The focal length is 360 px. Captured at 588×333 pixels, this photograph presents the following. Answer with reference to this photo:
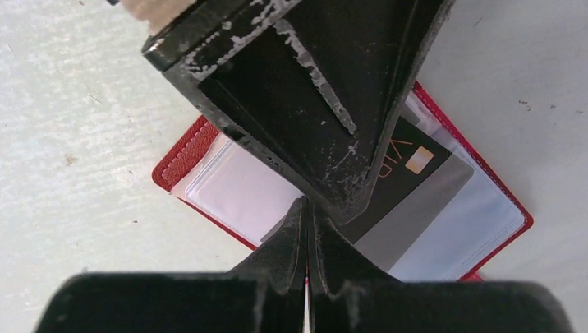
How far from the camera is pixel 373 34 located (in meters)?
0.09

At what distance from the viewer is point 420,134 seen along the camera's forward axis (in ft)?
0.47

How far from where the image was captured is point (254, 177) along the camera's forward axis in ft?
0.48

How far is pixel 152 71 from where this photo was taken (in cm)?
13.5

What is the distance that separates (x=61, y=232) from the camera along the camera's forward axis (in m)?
0.16

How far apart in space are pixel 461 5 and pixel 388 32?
73mm

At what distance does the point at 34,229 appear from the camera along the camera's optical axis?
0.513 feet

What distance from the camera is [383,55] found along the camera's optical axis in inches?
3.52

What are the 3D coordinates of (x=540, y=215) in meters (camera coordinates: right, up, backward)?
(0.132, -0.026, -0.182)

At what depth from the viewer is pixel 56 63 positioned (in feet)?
0.43

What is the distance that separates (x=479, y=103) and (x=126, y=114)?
148 millimetres

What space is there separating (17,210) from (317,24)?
0.489ft

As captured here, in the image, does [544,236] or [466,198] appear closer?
[466,198]

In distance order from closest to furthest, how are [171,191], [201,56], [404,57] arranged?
[201,56] → [404,57] → [171,191]

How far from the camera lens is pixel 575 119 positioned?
16.1 centimetres

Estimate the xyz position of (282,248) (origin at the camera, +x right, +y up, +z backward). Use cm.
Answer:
(-0.3, -2.1, -9.1)

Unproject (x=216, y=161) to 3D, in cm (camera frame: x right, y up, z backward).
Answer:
(-3.1, 0.2, -14.2)

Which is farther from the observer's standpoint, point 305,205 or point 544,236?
point 544,236

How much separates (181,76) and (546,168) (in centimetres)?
18.1

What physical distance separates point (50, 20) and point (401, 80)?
121 millimetres

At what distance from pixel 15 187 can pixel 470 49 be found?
0.20 meters

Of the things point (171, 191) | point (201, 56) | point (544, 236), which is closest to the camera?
point (201, 56)
